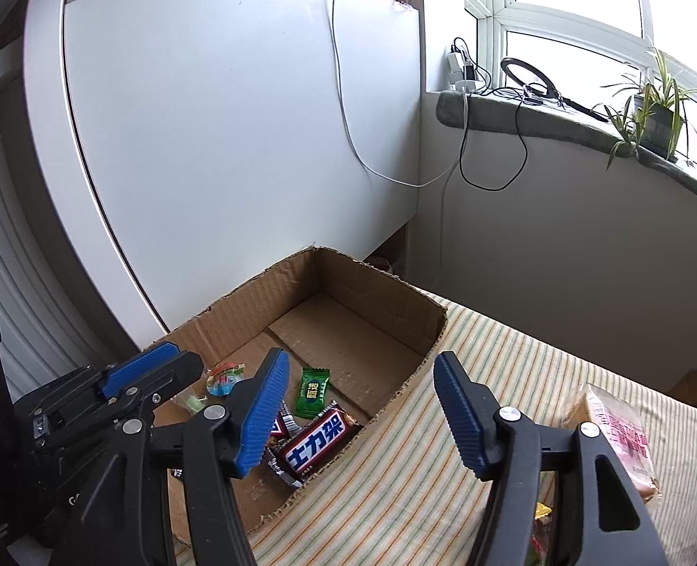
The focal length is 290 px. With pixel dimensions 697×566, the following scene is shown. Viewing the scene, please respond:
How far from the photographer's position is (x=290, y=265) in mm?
300

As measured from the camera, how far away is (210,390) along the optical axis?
22.5 cm

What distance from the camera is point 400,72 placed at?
0.45 m

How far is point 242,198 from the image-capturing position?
1.056ft

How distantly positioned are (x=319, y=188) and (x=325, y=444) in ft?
1.14

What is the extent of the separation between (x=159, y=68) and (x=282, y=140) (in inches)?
7.31

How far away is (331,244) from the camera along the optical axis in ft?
1.63

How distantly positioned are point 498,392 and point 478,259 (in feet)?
1.65

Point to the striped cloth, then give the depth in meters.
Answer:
(405,485), 0.178 meters

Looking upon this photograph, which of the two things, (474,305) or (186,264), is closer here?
(186,264)

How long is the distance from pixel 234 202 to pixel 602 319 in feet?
2.56

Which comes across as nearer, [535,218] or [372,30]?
[372,30]

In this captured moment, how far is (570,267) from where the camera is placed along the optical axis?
1.682 feet

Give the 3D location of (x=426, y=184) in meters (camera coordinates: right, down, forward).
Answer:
(0.182, -0.233, 0.650)

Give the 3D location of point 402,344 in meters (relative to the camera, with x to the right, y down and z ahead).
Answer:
(0.051, 0.059, 0.275)

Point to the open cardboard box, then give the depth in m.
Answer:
(405, 289), 0.250 m

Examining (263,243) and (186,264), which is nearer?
(186,264)

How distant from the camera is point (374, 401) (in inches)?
9.08

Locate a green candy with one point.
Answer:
(312, 392)

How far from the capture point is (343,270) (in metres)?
0.30
